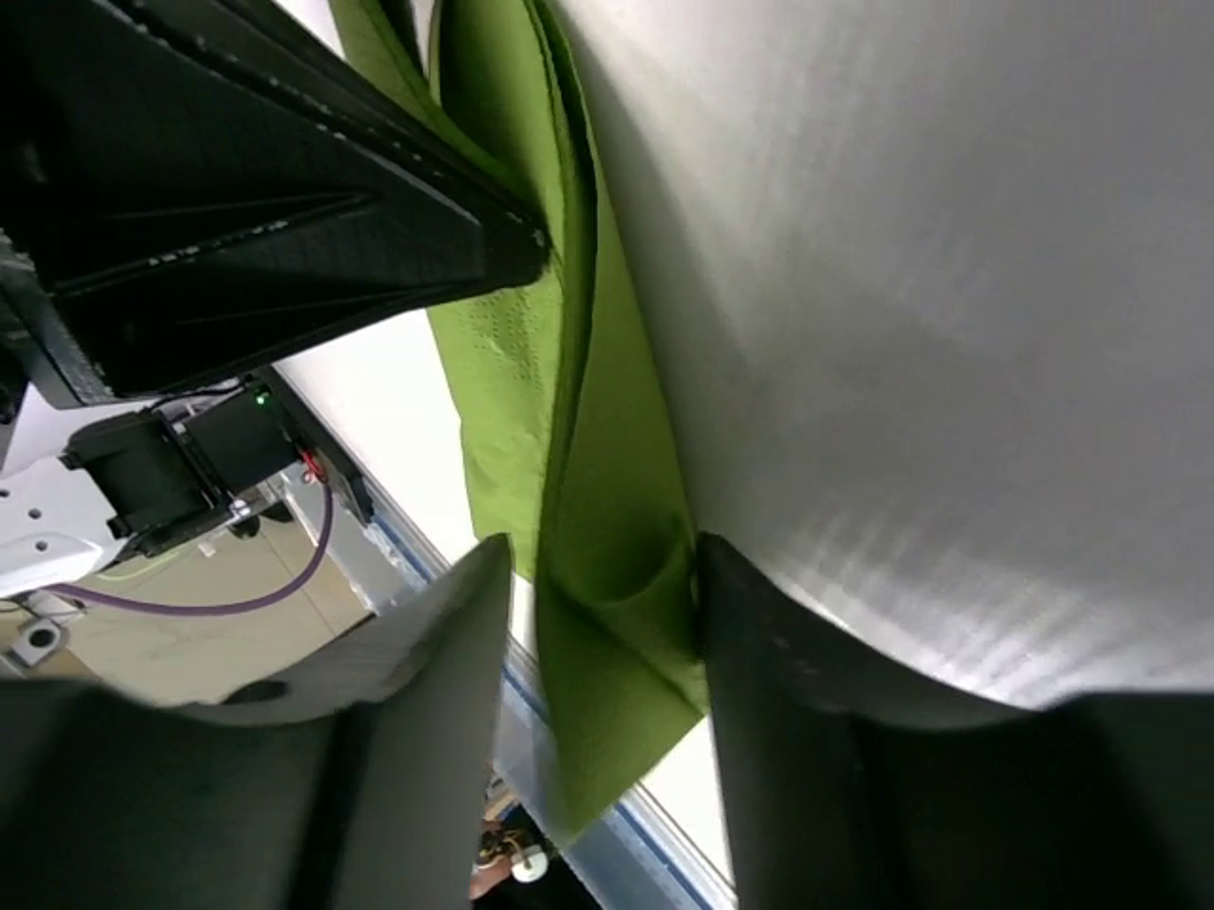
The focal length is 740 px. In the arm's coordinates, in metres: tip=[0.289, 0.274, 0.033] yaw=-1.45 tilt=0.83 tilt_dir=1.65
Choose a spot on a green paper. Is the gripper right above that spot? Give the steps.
Green paper: pixel (520, 118)
Spot straight below the gripper: (684, 472)
Gap right in the picture ≈ -0.039 m
Gap up in the picture ≈ 0.066 m
Picture right, in the arm's axes = (cos(yaw), sin(yaw)) = (cos(-1.45), sin(-1.45)) = (0.121, -0.993)
Picture up, in the arm's axes = (-sin(yaw), cos(yaw)) = (0.993, 0.121)
Move = gap right · picture right + gap up · picture up = -0.039 · (0.121, -0.993) + 0.066 · (0.993, 0.121) = (0.061, 0.047) m
Goal = tip + move = (0.289, 0.274) + (0.061, 0.047) = (0.350, 0.321) m
Distance to move = √(0.061² + 0.047²) = 0.077 m
Lined up (within 0.02 m)? 0.077 ≥ 0.02, so no
